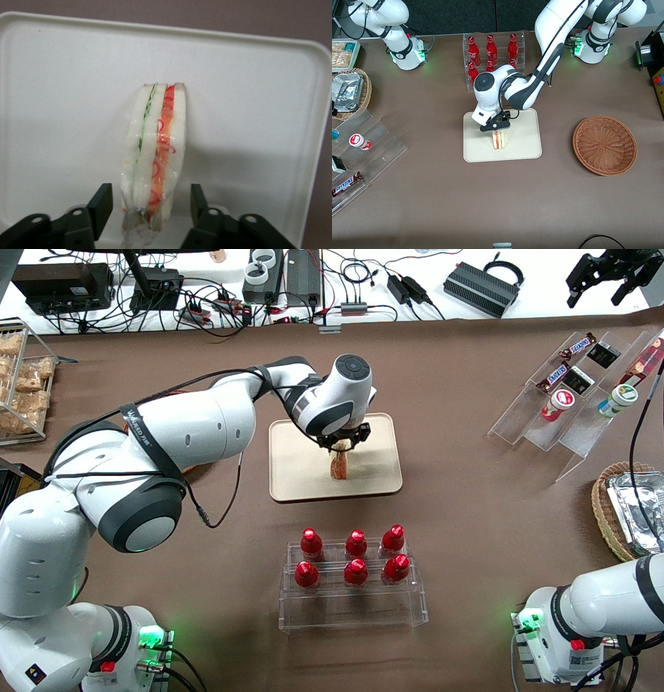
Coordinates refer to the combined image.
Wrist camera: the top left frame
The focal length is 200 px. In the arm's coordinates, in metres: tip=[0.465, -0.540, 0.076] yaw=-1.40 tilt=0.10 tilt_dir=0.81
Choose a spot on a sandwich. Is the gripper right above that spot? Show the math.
Sandwich: pixel (155, 156)
Spot straight below the gripper: (152, 191)
Gap right in the image: about 0.003 m
Gap up in the image: about 0.030 m
Image right, in the arm's axes = (cos(yaw), sin(yaw)) = (cos(-1.40), sin(-1.40)) = (0.170, -0.985)
Image up, in the arm's axes = (-sin(yaw), cos(yaw)) = (0.985, 0.170)
Move = gap right * image right + gap up * image up = 0.003 * (0.170, -0.985) + 0.030 * (0.985, 0.170) = (0.030, 0.002) m
New position = tip + move = (0.465, -0.540) + (0.030, 0.002) = (0.495, -0.538) m
Distance to move = sqrt(0.030^2 + 0.002^2) = 0.030 m
Lined up (within 0.02 m)? 0.030 >= 0.02, so no
